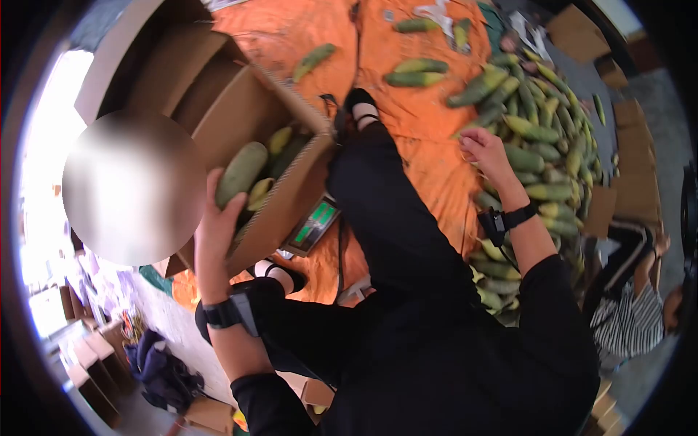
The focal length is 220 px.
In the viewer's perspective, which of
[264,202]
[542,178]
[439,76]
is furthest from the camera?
[439,76]

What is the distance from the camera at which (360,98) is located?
0.668 metres

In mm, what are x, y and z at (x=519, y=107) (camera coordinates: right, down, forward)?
(625, -432, 628)

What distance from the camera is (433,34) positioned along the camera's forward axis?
0.660 meters

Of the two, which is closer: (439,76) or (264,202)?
(264,202)

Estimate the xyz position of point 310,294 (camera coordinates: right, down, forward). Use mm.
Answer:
(-168, 261, 716)

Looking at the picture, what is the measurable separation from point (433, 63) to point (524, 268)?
74.5 cm

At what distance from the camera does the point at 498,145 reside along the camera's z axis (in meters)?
0.332

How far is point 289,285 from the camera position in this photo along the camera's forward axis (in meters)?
0.604

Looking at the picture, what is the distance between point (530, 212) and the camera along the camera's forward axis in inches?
21.31

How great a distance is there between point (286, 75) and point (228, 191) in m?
0.594

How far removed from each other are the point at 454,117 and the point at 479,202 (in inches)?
12.64

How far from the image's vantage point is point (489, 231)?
34.9cm

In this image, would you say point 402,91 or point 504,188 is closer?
point 504,188

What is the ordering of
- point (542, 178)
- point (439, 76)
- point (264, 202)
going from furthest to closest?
point (439, 76) > point (542, 178) > point (264, 202)

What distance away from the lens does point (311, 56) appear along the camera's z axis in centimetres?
64.2

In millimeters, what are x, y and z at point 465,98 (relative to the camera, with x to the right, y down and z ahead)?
(375, -424, 651)

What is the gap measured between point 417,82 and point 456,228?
532 mm

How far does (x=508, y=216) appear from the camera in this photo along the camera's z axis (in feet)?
1.055

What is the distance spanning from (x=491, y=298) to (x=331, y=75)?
932 millimetres

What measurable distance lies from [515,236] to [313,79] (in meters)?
0.745

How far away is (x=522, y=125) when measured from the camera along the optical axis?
0.573 metres
